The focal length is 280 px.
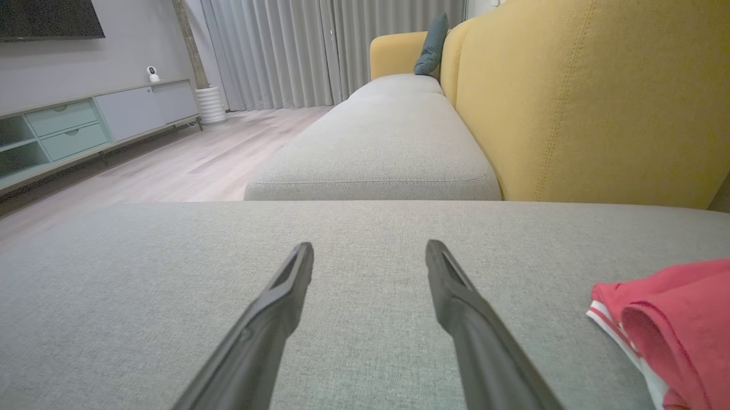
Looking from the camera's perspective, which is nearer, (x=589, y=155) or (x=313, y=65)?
(x=589, y=155)

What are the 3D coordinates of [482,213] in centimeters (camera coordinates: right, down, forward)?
(14.0, -1.7, 33.8)

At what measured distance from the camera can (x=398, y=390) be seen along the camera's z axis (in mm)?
165

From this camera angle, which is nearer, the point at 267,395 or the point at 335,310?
the point at 267,395

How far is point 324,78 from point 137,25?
1854 millimetres

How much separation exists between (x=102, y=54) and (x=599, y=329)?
126.91 inches

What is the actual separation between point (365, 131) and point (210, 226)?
49.9cm

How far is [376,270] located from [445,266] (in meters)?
0.164

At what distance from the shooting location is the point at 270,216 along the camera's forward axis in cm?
37.4

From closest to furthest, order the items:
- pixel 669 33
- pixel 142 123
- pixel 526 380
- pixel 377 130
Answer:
1. pixel 526 380
2. pixel 669 33
3. pixel 377 130
4. pixel 142 123

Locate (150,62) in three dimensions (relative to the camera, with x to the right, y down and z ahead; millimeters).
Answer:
(-1952, -1509, 2474)

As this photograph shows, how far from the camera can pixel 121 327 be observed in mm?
224

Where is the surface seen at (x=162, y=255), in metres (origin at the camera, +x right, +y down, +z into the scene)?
(-0.224, 0.031, 0.307)

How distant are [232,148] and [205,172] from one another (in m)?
0.508

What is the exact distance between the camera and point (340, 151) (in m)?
0.648

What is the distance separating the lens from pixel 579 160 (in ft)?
1.399

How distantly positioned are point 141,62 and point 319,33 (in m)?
1.824

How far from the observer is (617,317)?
0.544ft

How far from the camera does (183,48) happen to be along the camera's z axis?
2822mm

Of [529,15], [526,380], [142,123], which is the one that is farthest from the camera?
[142,123]

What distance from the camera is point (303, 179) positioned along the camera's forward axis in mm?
592

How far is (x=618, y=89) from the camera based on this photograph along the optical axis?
0.366 m
